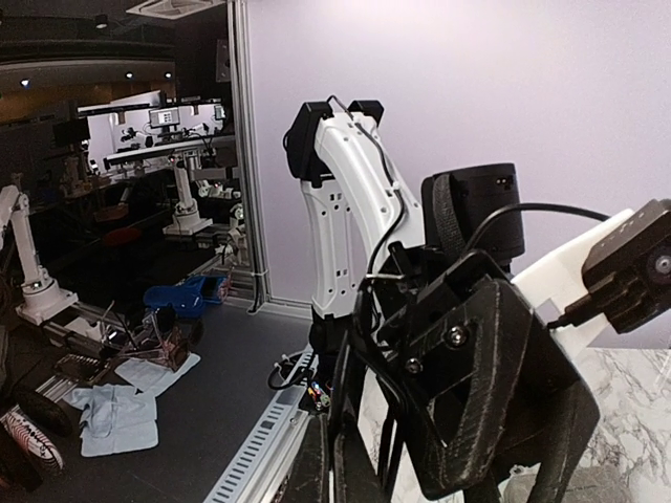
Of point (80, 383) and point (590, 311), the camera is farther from point (80, 383).
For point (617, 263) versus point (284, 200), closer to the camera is point (617, 263).
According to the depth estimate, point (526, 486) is 319mm from the camera.
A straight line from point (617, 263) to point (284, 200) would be 687mm long.
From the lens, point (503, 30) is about 498mm away.
